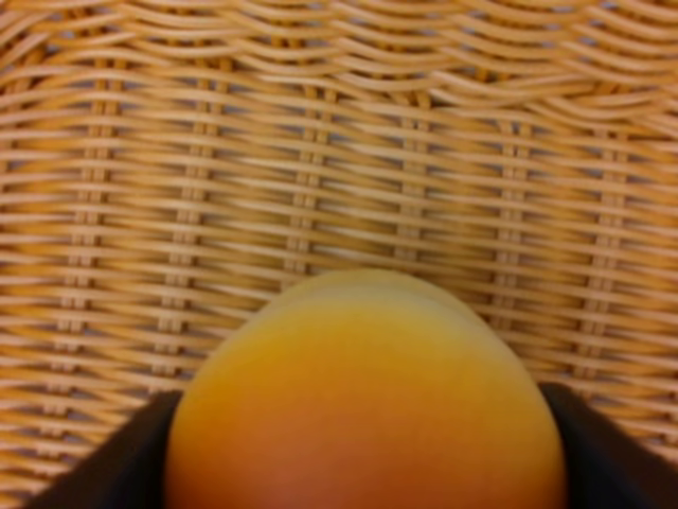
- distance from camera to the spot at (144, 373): 7.0 in
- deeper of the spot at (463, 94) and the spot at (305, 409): the spot at (463, 94)
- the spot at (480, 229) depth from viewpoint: 7.0 in
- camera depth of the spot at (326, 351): 4.1 in
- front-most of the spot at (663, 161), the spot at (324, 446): the spot at (324, 446)
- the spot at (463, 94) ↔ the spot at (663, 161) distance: 2.3 in
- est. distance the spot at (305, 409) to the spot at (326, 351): 0.4 in
